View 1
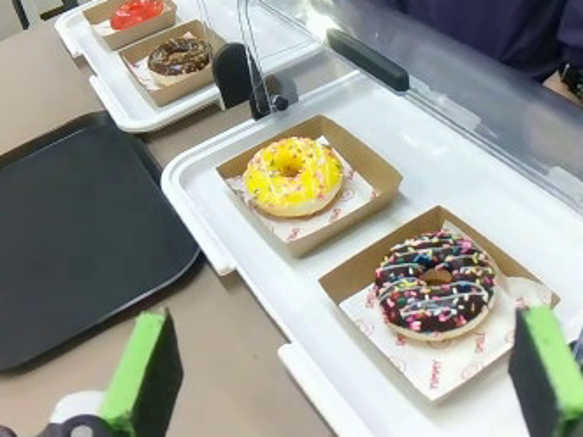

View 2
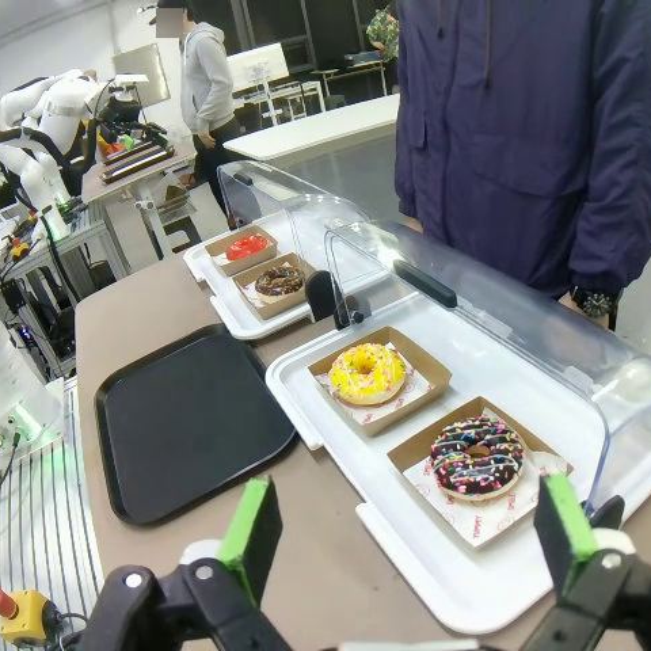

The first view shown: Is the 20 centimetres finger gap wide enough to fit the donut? Yep.
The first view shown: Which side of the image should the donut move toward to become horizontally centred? Left.
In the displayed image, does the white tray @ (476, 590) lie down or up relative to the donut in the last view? Down.
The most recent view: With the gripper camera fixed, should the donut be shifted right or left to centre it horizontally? Left.
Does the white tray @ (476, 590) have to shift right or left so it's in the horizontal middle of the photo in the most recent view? Left.
